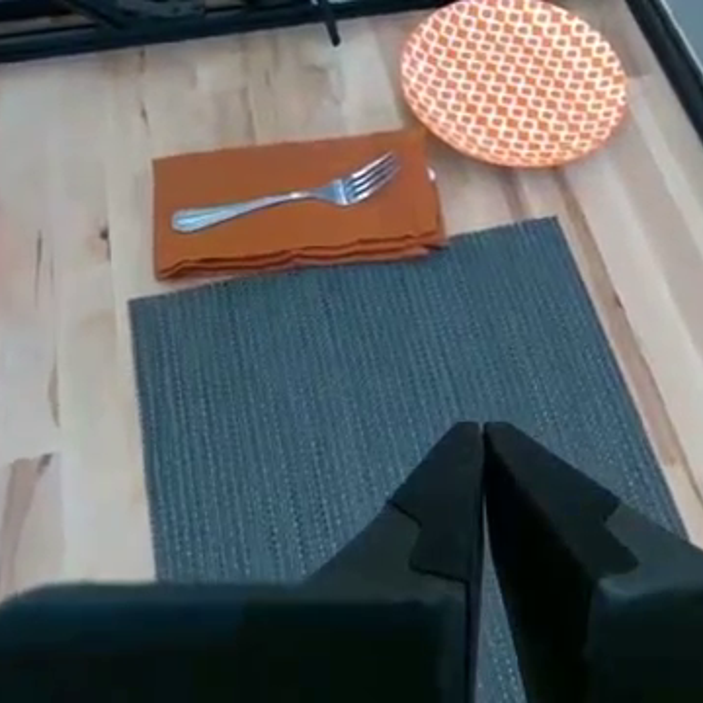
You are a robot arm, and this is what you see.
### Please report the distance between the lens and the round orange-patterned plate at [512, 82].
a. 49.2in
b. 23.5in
b. 23.5in

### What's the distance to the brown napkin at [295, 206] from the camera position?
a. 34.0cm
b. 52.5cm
b. 52.5cm

